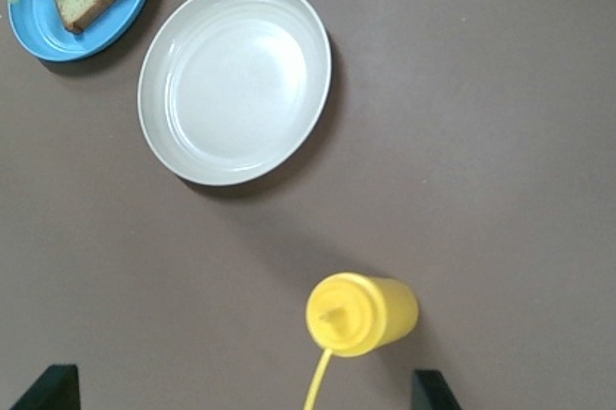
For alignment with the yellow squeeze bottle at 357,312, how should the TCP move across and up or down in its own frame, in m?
right 0.051 / down 0.033
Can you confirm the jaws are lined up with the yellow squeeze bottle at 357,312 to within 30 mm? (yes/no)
no
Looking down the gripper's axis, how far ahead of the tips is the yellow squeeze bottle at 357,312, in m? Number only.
0.145
